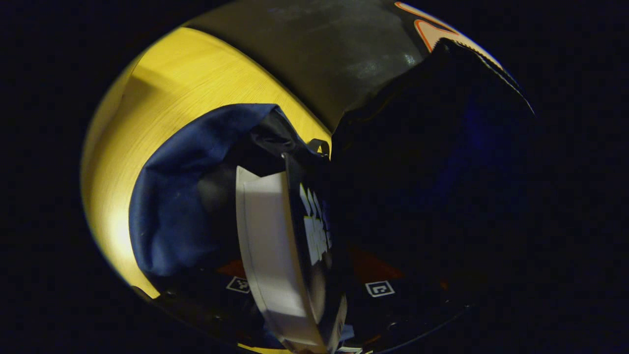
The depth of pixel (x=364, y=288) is 55 millimetres.
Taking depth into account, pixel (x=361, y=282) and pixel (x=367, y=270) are 14 millimetres apart.
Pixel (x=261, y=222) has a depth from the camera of 58 millimetres.
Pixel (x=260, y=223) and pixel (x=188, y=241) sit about 76 millimetres from each other.
